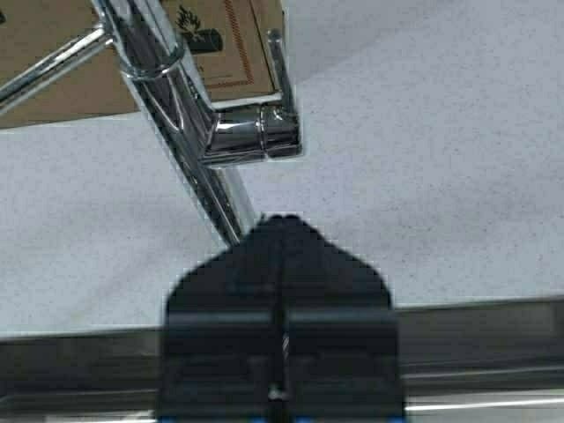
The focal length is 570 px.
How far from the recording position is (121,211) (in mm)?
557

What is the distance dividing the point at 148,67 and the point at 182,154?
0.068 meters

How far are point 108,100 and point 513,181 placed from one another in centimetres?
42.4

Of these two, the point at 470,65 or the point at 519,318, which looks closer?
the point at 519,318

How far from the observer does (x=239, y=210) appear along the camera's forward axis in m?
0.404

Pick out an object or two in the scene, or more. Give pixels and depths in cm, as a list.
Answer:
- faucet [190,133]: 32.7 cm

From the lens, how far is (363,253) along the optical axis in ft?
1.630

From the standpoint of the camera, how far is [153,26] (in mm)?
269

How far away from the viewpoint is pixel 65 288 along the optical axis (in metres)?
0.519

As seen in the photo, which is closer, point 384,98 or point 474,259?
point 474,259

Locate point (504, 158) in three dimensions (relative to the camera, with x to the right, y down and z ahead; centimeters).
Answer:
(18.5, -3.7, 52.9)

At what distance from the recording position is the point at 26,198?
0.584 meters

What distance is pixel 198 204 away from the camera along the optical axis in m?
0.387

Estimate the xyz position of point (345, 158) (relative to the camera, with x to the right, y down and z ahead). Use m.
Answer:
(0.039, -0.039, 0.555)

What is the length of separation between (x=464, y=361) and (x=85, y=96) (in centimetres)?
48.4

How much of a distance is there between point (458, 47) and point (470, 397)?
371 mm

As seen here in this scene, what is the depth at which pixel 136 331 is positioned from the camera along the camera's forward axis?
0.490 m
